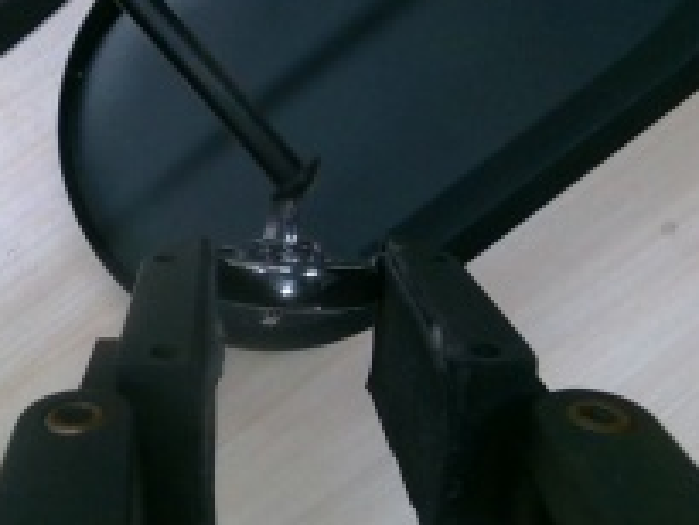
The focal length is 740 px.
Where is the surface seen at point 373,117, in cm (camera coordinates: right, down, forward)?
(0.8, -5.5, 28.6)

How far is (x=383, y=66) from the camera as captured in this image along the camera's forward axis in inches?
11.16

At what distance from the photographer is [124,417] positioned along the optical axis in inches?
2.68

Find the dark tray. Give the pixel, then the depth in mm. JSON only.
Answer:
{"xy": [526, 49], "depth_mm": 296}

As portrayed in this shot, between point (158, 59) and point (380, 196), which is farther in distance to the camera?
point (380, 196)

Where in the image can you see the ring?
[288, 271]

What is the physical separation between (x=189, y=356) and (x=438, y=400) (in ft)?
0.09

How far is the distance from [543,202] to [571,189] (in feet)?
0.05

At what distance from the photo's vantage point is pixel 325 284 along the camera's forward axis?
10.8cm

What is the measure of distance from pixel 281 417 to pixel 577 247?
0.449 feet

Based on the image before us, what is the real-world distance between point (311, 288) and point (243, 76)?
0.596 ft

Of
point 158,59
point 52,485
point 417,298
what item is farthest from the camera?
point 158,59

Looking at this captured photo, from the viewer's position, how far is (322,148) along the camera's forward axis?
283mm

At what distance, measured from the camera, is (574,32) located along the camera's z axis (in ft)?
0.98

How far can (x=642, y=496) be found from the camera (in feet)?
0.21

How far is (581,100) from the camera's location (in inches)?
11.94

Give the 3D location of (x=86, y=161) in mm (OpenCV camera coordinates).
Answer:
(-96, -37, 260)

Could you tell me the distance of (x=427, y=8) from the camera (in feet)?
0.93

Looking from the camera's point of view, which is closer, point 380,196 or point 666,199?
point 380,196
